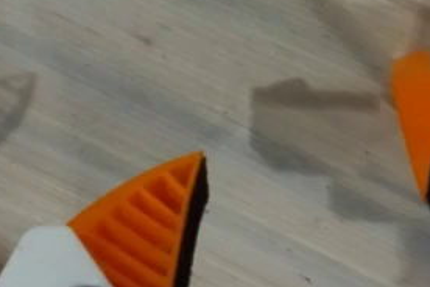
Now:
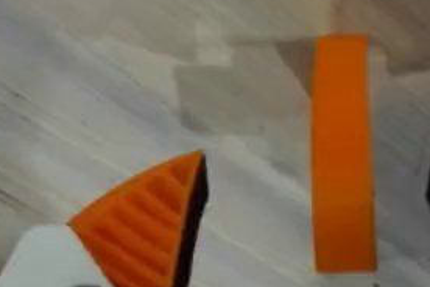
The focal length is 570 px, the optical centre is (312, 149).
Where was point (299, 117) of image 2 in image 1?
[396, 135]
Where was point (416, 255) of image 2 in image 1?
out of view
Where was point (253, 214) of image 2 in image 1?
[378, 240]
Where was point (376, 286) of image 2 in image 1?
out of view
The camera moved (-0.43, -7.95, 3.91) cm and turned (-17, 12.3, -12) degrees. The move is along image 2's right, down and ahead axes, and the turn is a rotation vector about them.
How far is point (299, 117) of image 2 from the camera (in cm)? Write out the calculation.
In image 1: (396, 135)
Lens distortion: small
Without the rotation = (396, 135) rotated by (17, -12.3, 12) degrees = (294, -33)
Parallax in y = -33 - 117 = -150 px
Pixels from centre = -33 - 149 = -182 px
Depth = (focal length * move down - pixels from centre * move ahead) / parallax = (570 * (-7.95) - (-182) * 3.91) / (-150) = (-4531.5 - (-711.62)) / (-150) = -3819.88 / (-150) = 25.5 cm
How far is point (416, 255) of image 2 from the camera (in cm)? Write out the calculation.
In image 1: out of view, so can't triangulate
Depth by eye ~ 30.5 cm
